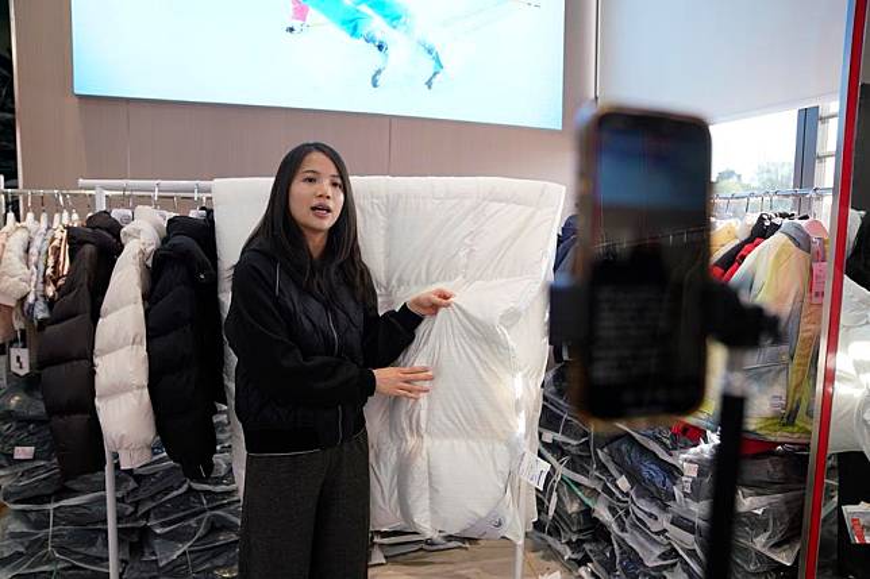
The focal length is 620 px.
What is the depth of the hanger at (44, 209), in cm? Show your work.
Edges: (42, 192), (45, 230)
Actual size ≈ 9.9 cm
Size in the image = √((45 - 42)² + (230 - 192)²) = 38 px
Depth = focal length × actual size / size in the image = 620 × 9.9 / 38 = 161.5 cm
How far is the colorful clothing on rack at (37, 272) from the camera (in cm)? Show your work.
Edges: (38, 222), (35, 322)
Actual size ≈ 25.0 cm
Size in the image = √((38 - 35)² + (322 - 222)²) = 100 px
Depth = focal length × actual size / size in the image = 620 × 25.0 / 100 = 155.0 cm
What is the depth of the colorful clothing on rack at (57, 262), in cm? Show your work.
Edges: (62, 225), (52, 298)
Actual size ≈ 18.3 cm
Size in the image = √((62 - 52)² + (298 - 225)²) = 74 px
Depth = focal length × actual size / size in the image = 620 × 18.3 / 74 = 153.3 cm
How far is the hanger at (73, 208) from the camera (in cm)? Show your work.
Edges: (73, 191), (73, 226)
Actual size ≈ 10.1 cm
Size in the image = 226 - 191 = 35 px
Depth = focal length × actual size / size in the image = 620 × 10.1 / 35 = 178.9 cm
